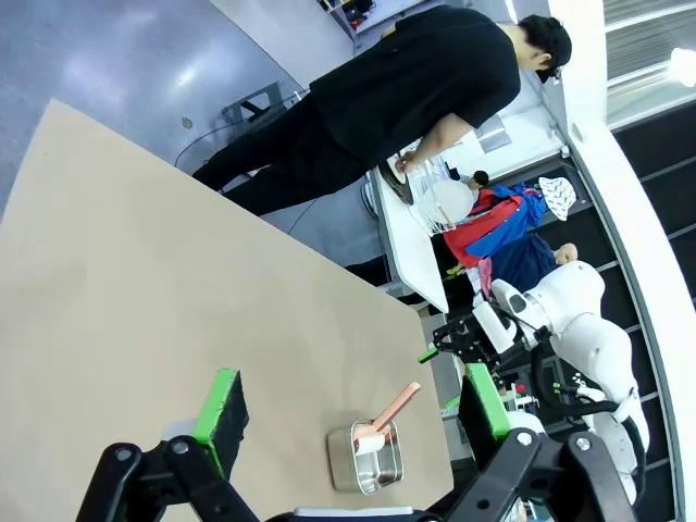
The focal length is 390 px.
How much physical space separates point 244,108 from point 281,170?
1.45 m

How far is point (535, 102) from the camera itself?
13.060 feet

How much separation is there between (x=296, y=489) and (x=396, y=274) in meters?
0.94

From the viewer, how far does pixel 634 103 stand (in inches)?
133.97

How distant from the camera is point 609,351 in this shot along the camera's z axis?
0.51 metres

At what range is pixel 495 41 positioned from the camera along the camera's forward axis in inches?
36.25

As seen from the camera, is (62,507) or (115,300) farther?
(115,300)

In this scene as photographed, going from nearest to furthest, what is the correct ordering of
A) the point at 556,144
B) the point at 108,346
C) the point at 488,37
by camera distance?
1. the point at 108,346
2. the point at 488,37
3. the point at 556,144

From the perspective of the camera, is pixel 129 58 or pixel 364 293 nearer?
pixel 364 293

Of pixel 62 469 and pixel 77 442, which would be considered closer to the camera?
pixel 62 469

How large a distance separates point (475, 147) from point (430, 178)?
2794 mm

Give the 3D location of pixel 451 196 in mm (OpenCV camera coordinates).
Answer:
(508, -344, 1847)

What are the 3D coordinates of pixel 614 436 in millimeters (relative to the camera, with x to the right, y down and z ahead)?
(459, 290, 522)

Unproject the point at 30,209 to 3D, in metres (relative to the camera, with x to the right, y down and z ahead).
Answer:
(-0.318, -0.058, 0.304)

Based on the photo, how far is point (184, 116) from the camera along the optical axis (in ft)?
6.27

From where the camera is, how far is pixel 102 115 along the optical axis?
1410 millimetres

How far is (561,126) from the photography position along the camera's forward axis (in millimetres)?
3825

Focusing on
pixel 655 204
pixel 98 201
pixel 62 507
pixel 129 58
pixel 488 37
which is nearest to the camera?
pixel 62 507

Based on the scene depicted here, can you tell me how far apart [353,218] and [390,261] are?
6.601 feet

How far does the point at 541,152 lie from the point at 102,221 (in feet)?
14.93

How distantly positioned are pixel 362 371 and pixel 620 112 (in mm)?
4567

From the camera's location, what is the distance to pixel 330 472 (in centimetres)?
58.5

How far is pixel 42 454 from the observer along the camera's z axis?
23.8 cm
